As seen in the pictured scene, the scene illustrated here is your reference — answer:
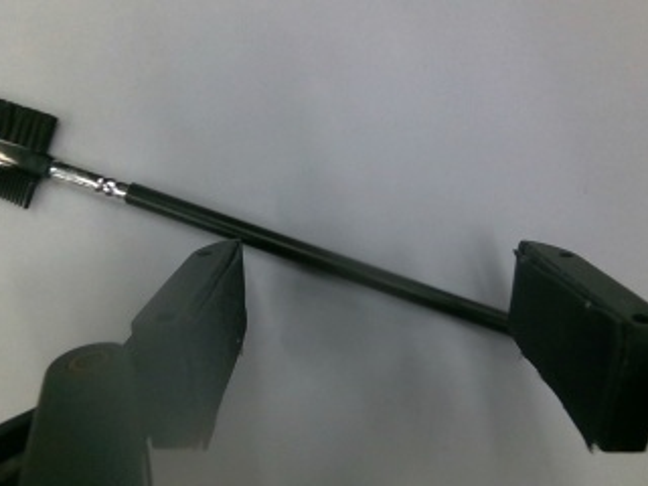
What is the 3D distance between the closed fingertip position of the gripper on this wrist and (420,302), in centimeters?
1.5

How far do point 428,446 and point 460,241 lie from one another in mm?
56

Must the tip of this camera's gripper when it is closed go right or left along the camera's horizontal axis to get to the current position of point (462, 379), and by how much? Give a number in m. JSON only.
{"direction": "right", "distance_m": 0.024}

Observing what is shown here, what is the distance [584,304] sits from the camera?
69 millimetres

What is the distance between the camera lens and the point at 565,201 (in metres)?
0.11

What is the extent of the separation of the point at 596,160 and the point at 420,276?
0.06 metres

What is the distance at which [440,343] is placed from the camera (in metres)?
0.12

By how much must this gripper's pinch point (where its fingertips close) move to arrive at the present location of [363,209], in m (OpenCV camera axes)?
(-0.002, -0.015, 0.003)

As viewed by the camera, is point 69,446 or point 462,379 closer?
point 69,446

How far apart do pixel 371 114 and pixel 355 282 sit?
4.4cm

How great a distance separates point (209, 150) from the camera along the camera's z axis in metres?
0.12

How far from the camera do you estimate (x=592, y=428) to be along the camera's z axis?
67 mm

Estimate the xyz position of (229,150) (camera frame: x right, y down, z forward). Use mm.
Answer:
(-24, -24, 116)

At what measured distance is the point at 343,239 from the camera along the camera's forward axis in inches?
4.55

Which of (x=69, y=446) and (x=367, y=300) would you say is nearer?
(x=69, y=446)

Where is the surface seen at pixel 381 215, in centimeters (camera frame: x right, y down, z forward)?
(1.5, -0.7, 11.5)

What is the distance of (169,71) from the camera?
0.378 ft

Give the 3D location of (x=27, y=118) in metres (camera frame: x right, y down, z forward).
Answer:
(-0.076, -0.032, 0.114)

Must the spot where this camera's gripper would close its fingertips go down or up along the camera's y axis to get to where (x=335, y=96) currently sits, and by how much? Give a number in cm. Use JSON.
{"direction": "up", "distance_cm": 4.4}

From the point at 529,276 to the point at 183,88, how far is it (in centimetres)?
9.5

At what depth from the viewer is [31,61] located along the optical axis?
116mm

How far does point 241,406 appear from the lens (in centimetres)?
11.9

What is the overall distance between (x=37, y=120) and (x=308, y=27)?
0.241 feet

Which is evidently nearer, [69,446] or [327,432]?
[69,446]

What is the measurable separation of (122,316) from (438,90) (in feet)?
0.34
